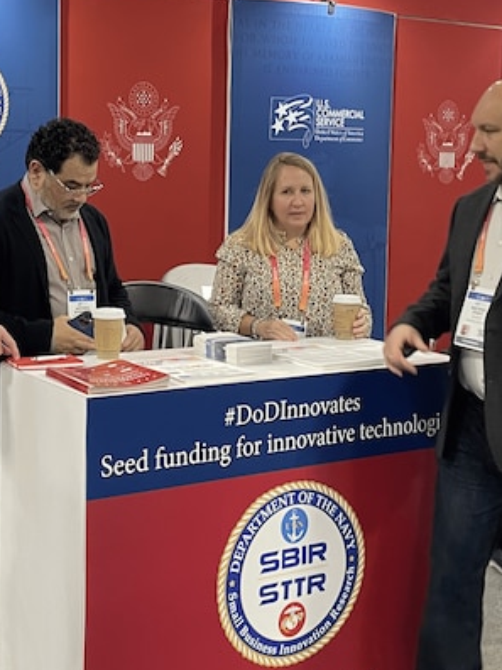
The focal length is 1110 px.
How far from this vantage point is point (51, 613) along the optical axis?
250cm

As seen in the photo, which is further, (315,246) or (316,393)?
(315,246)

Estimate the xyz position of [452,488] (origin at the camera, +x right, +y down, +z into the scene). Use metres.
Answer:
(0.47, 0.35, 2.68)

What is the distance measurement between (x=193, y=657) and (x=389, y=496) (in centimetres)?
63

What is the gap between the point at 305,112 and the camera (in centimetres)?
543

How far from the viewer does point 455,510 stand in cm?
267

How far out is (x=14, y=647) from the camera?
2731 millimetres

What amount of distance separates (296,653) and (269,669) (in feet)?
0.26

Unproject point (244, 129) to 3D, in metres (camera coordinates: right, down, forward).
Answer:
(-0.03, -0.98, 5.27)

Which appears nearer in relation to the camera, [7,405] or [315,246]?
[7,405]

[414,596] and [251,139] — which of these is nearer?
[414,596]

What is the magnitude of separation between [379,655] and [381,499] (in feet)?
1.33

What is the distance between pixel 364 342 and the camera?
313cm

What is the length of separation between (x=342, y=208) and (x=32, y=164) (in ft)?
9.54

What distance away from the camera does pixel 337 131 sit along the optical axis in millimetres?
5553

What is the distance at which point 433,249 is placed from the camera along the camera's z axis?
6223 millimetres

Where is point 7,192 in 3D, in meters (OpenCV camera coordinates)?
(-0.66, -0.39, 2.97)

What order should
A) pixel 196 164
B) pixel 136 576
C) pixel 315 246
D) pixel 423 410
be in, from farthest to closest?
pixel 196 164 → pixel 315 246 → pixel 423 410 → pixel 136 576

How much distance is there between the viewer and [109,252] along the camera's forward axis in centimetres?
325

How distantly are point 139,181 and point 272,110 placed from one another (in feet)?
2.57

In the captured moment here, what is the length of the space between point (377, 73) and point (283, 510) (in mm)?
3546

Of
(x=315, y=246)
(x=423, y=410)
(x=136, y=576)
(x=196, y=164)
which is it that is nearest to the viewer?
(x=136, y=576)

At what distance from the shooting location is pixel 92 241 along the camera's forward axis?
3.16m
